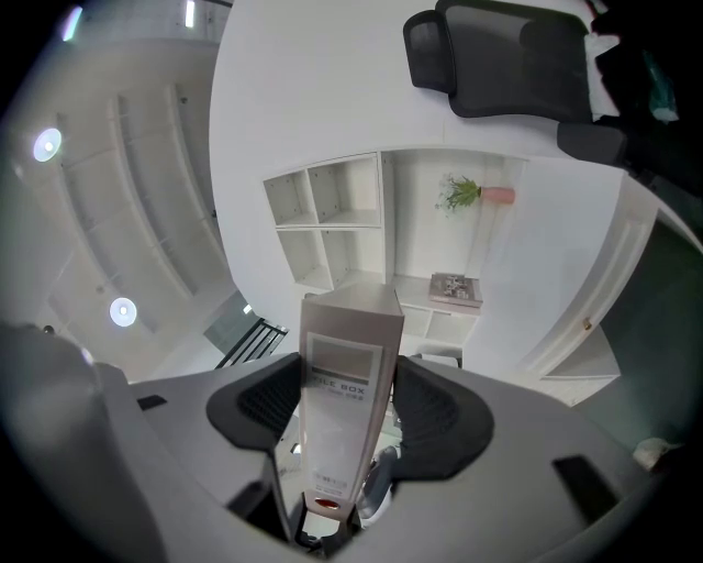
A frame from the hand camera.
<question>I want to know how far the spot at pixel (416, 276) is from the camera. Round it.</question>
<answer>101 cm</answer>
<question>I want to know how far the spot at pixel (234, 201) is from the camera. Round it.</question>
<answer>132 cm</answer>
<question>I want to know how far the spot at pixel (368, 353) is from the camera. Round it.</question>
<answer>8 cm</answer>
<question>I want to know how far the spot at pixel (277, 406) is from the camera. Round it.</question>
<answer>7 cm</answer>
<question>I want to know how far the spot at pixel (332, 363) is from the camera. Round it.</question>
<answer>8 cm</answer>
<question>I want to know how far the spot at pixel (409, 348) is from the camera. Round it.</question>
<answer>154 cm</answer>
